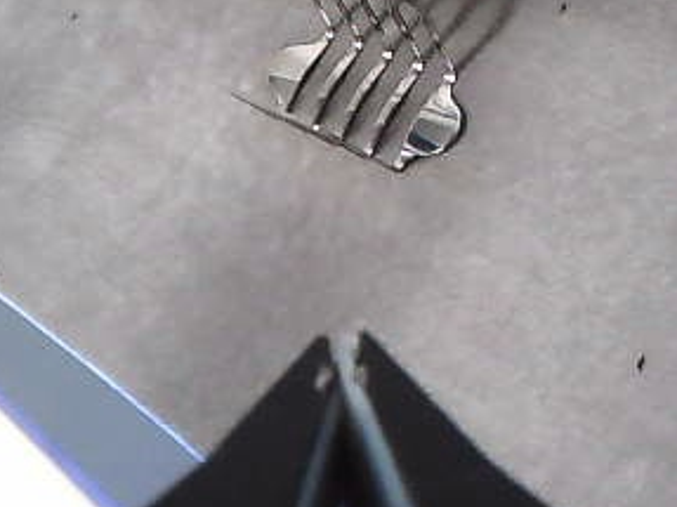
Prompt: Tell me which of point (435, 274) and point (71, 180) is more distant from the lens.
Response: Point (71, 180).

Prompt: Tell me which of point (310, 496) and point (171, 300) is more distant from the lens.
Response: Point (171, 300).

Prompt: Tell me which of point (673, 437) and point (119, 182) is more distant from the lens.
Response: Point (119, 182).

